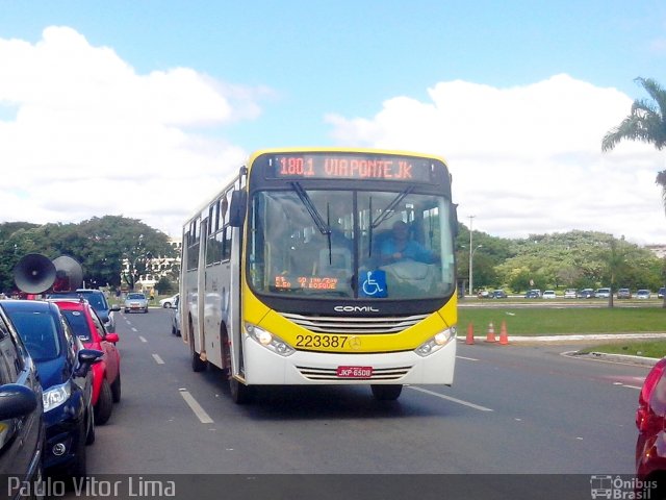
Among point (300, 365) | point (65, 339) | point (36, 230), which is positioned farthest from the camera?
point (36, 230)

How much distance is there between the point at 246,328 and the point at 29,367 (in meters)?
5.65

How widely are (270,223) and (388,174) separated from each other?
1.77 m

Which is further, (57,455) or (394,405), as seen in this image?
(394,405)

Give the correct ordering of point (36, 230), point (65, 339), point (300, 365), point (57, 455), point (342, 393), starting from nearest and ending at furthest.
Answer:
point (57, 455) < point (65, 339) < point (300, 365) < point (342, 393) < point (36, 230)

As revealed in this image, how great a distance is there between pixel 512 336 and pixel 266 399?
67.2ft

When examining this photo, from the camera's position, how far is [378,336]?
11.2 m

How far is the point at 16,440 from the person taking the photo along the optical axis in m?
4.41

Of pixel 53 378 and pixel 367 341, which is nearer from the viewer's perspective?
pixel 53 378

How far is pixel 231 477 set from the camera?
8094mm

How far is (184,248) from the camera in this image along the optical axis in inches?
835

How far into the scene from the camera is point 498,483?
7.76 metres

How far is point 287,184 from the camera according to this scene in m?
11.7

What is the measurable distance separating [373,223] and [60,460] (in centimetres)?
556

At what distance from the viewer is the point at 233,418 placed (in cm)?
1178

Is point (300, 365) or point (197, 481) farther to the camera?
point (300, 365)

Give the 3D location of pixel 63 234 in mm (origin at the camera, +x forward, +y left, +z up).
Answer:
(79875, 24489, 1374)

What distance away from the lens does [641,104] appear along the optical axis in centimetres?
4516

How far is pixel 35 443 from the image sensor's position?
16.2ft

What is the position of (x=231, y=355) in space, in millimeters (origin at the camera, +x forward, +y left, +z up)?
(12430, 1437, -1496)

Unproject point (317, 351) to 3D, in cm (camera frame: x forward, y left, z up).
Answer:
(1111, 19, -128)

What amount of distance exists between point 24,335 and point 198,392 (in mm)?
6258

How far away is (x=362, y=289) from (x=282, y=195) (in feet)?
5.41
